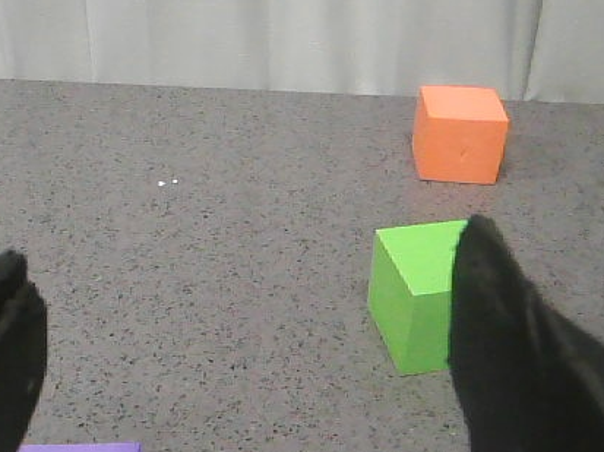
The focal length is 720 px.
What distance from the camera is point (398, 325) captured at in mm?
429

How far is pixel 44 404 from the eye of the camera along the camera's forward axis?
0.406 metres

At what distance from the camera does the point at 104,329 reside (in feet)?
1.484

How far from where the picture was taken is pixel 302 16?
697 mm

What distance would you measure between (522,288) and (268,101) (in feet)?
2.084

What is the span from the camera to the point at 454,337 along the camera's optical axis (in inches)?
4.48

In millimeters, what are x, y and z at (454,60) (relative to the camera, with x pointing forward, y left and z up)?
(720, -153, 166)

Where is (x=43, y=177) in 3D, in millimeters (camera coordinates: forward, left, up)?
(585, 215, 40)

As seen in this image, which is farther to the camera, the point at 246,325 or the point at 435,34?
the point at 435,34

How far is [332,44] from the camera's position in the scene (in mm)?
714

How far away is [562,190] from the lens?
23.78 inches

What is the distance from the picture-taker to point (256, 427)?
0.401m

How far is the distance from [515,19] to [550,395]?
0.669m

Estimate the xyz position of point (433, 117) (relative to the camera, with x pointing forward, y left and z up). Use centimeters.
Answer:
(57.1, -10.5, 8.6)

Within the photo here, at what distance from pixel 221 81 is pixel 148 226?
0.250 m

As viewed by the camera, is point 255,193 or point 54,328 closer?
point 54,328

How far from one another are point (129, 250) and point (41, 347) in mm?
417

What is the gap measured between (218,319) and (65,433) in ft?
0.378

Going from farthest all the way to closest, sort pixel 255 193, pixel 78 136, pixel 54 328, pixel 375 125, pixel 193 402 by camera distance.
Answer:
pixel 375 125
pixel 78 136
pixel 255 193
pixel 54 328
pixel 193 402

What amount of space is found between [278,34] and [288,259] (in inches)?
11.35

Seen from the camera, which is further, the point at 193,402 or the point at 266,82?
the point at 266,82

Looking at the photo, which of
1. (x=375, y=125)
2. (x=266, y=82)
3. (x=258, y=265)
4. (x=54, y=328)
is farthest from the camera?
(x=266, y=82)

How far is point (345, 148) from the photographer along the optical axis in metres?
0.647
